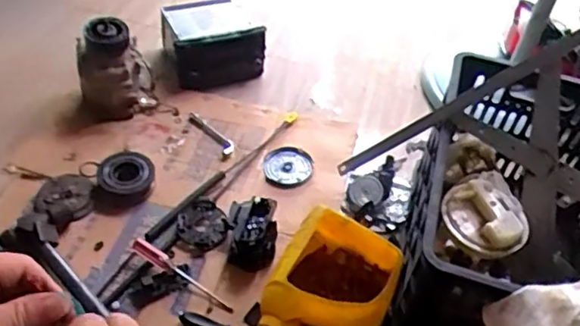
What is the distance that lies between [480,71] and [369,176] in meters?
0.287

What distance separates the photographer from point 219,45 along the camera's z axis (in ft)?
3.804

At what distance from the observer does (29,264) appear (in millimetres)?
384

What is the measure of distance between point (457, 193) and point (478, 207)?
0.037m

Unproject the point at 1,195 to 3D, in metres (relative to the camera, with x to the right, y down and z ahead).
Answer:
(-0.503, 0.057, 1.024)

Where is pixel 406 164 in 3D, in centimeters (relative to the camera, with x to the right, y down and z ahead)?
(25.2, 0.2, 127.6)

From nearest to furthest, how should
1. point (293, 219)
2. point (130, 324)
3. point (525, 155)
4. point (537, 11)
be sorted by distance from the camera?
point (130, 324), point (525, 155), point (293, 219), point (537, 11)

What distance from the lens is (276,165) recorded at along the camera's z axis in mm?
1168

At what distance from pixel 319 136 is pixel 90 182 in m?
0.474

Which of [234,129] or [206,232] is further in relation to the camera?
[234,129]

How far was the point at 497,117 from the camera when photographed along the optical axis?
1.164m

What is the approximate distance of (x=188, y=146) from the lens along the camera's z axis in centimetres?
115.1

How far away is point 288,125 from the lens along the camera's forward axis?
1.259 m

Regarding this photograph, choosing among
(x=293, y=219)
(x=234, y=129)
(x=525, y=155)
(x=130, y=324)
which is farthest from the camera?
(x=234, y=129)

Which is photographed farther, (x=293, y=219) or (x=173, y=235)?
(x=293, y=219)

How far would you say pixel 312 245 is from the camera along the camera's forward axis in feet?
3.284

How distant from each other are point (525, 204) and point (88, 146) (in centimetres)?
74.7

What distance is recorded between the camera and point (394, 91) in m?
1.497

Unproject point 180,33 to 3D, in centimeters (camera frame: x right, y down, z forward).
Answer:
(-23.9, -28.2, 128.2)

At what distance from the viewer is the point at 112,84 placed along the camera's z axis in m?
1.101

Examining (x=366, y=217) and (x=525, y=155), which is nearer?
(x=525, y=155)

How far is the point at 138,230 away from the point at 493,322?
0.591m

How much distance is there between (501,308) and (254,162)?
580 millimetres
